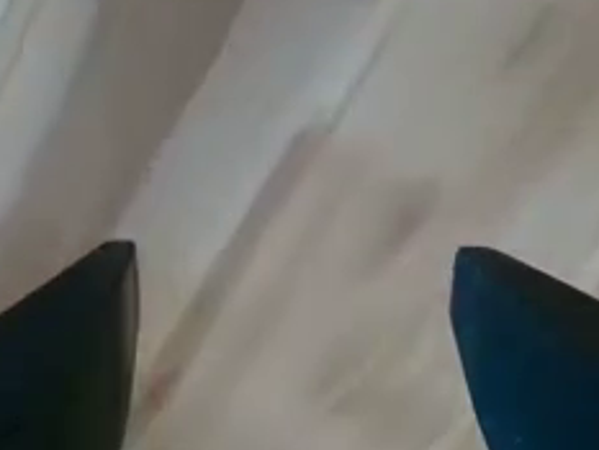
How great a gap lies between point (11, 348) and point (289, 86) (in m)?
0.168

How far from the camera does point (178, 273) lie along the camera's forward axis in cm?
26.6

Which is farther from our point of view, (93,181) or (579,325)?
(93,181)

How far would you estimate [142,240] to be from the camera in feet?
0.872

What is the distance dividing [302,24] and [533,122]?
0.218 feet

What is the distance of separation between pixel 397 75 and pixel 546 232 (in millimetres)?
57

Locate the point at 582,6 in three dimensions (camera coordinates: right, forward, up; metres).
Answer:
(0.069, 0.206, 0.054)

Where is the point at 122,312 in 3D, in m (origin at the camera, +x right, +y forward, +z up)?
(-0.020, 0.095, -0.010)

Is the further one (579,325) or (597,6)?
(597,6)

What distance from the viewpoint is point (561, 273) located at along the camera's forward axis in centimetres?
23.0

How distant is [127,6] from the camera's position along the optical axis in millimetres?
240

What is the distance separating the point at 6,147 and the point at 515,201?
0.162 m

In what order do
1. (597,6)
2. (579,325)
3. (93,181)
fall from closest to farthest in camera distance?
(579,325) < (597,6) < (93,181)

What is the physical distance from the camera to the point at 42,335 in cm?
7.8

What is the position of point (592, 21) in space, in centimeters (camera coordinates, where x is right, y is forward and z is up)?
(7.2, 20.6, 5.0)

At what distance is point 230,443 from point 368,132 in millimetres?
117

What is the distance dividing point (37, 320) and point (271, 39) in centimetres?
16.3

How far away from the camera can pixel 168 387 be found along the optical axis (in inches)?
11.06

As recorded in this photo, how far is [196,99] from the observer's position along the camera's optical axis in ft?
0.800

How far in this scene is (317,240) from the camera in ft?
0.809

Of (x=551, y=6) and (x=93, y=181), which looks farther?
(x=93, y=181)

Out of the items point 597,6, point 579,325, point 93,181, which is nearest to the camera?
point 579,325

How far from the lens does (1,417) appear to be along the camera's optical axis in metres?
0.063
